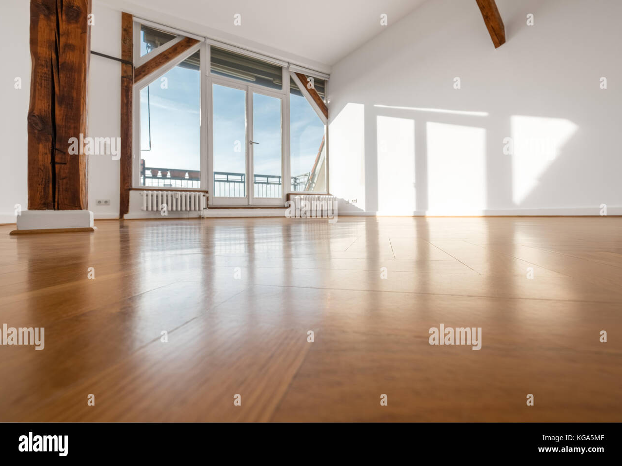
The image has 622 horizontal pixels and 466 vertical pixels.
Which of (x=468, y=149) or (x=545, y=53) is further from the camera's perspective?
(x=468, y=149)

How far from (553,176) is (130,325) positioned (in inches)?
192

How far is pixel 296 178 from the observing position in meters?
7.06

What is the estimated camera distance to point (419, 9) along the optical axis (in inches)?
218

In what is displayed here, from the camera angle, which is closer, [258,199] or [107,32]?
[107,32]

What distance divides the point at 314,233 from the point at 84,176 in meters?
1.54

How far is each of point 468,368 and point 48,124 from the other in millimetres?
2499

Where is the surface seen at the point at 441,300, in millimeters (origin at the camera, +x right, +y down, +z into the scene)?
(169, 88, 430)

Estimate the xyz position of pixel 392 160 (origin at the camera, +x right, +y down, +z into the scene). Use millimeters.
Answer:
(1492, -1328, 6046)

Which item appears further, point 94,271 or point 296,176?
point 296,176

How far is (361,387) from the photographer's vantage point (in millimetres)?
202

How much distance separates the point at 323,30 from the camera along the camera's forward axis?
5910 mm

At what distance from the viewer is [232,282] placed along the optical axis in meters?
0.56

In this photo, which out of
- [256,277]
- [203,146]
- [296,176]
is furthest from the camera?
[296,176]

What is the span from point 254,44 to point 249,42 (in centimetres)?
11

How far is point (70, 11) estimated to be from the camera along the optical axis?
200 centimetres

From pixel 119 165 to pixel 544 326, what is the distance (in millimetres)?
5766

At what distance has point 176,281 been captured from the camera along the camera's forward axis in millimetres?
561

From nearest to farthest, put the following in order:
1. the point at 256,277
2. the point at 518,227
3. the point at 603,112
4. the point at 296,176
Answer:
the point at 256,277 < the point at 518,227 < the point at 603,112 < the point at 296,176

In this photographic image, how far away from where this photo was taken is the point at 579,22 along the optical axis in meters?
3.79

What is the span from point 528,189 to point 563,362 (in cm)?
482

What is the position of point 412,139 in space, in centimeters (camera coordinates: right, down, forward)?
(172, -158, 562)

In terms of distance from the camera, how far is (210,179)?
5911 millimetres
